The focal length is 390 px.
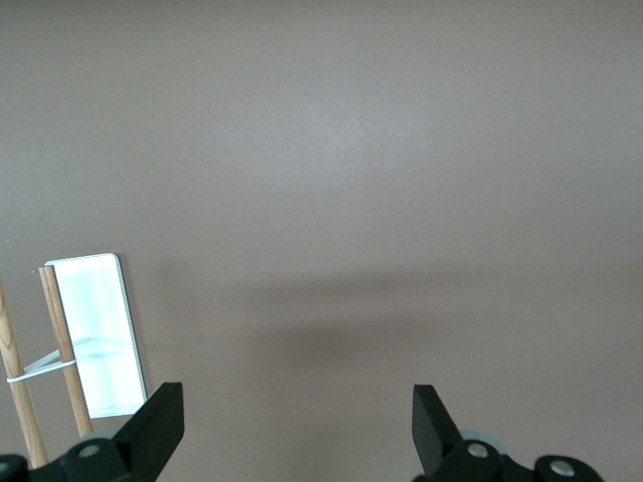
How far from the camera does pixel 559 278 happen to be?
521 mm

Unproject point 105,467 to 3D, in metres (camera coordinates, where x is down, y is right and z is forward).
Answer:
(0.056, -0.055, 0.096)

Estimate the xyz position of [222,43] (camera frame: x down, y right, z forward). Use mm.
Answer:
(-262, -132, 501)

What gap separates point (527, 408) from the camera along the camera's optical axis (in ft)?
1.797

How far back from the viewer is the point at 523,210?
0.511 m

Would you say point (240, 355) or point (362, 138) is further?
point (240, 355)

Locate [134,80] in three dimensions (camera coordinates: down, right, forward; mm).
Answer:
(-219, -253, 513)

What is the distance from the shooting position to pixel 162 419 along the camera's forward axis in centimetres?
13.0

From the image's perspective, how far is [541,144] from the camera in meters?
0.499

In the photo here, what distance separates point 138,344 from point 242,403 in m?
0.174

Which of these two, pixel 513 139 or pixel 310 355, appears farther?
pixel 310 355

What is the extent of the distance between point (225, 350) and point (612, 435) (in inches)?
22.12

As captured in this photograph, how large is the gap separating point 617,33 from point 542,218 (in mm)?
239

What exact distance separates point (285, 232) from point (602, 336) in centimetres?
45.7

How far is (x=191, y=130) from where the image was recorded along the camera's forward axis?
1.700 ft

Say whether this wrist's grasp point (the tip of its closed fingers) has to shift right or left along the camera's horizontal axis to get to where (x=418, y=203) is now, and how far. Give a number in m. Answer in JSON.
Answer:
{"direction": "right", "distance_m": 0.135}

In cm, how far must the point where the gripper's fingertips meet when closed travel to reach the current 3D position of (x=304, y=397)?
42.9

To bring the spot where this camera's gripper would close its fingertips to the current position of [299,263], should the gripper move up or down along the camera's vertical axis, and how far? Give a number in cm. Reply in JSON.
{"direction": "up", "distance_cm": 3.7}

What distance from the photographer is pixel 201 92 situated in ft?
1.677

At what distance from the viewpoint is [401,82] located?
1.632ft

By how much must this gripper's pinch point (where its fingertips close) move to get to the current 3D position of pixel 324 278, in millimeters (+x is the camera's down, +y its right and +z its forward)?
(-16, 9, 373)

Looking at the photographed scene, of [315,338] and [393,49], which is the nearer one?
[393,49]

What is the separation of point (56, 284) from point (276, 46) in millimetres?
405

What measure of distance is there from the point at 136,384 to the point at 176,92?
0.418 m

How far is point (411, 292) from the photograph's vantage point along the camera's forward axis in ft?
1.751
